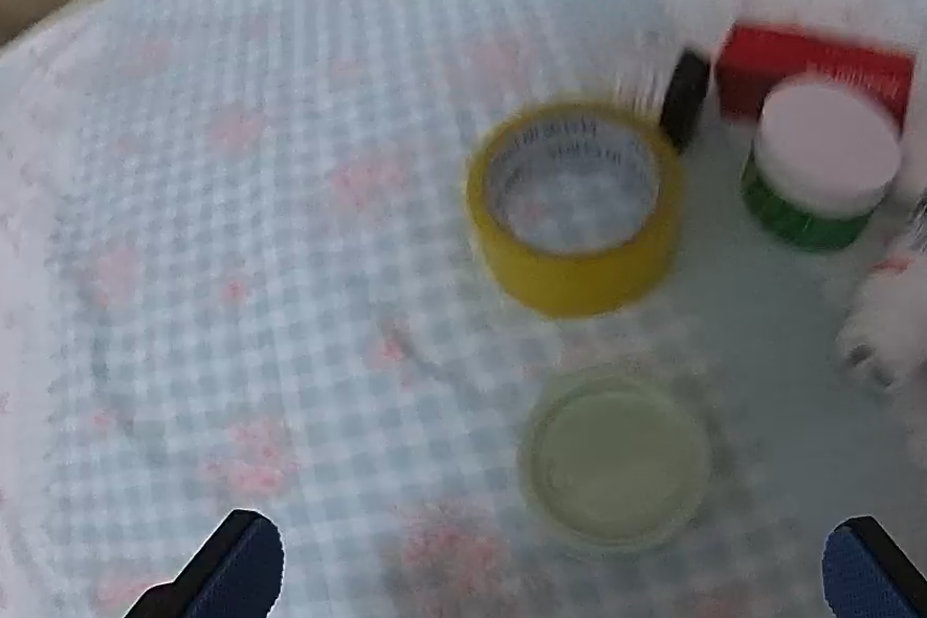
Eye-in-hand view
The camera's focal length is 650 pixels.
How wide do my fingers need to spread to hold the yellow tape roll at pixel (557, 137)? Probably around 0.089 m.
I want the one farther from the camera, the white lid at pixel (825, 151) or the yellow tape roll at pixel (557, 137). That would be the yellow tape roll.
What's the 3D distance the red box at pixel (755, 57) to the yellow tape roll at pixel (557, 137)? Just about 0.111 m.
